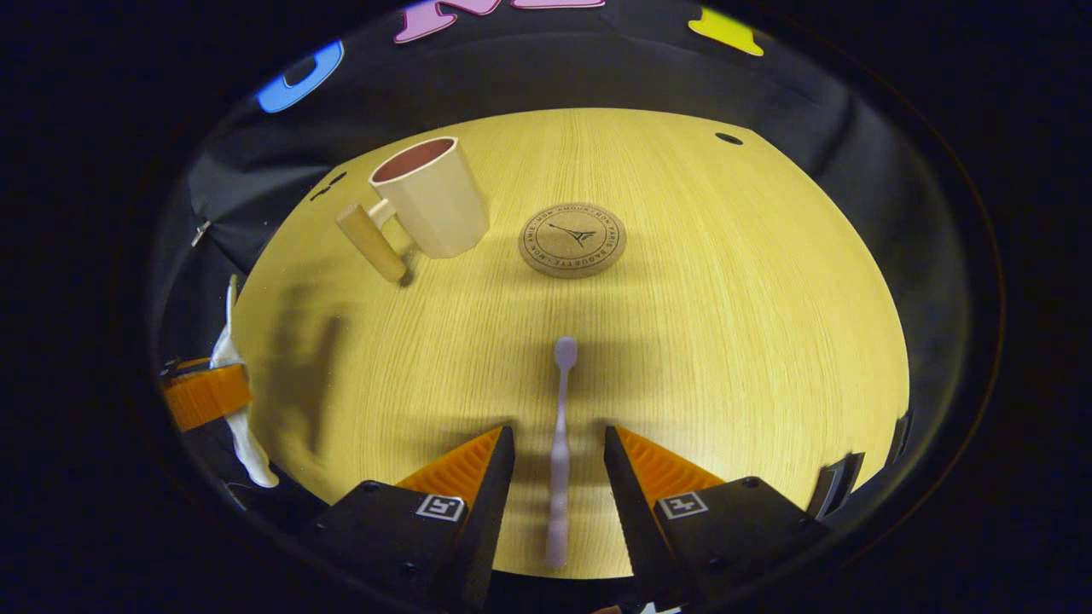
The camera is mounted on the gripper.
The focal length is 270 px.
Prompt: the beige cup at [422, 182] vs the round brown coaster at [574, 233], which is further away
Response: round brown coaster

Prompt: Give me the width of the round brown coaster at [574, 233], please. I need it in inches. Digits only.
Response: 3.8

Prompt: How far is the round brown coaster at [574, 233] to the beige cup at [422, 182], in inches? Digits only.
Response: 5.6

